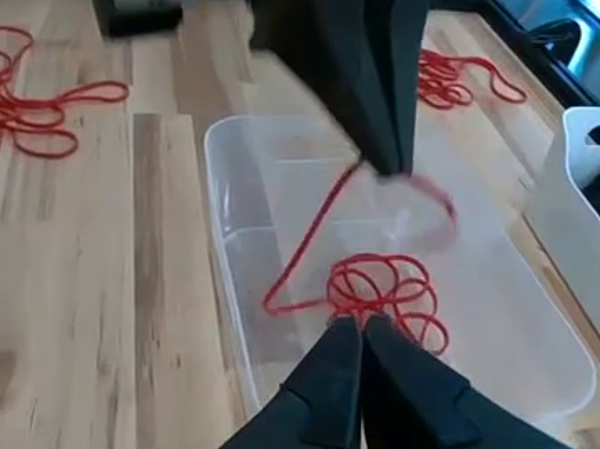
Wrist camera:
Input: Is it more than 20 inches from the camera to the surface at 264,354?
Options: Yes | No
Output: No
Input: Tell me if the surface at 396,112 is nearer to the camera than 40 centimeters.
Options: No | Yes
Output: Yes
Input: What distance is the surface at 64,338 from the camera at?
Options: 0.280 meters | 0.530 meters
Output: 0.280 meters
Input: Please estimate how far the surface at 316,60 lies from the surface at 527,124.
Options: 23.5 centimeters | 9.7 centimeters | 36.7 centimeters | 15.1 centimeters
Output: 36.7 centimeters
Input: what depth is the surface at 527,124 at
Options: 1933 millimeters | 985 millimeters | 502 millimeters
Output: 502 millimeters
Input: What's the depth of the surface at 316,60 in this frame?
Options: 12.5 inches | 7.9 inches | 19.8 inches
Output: 7.9 inches
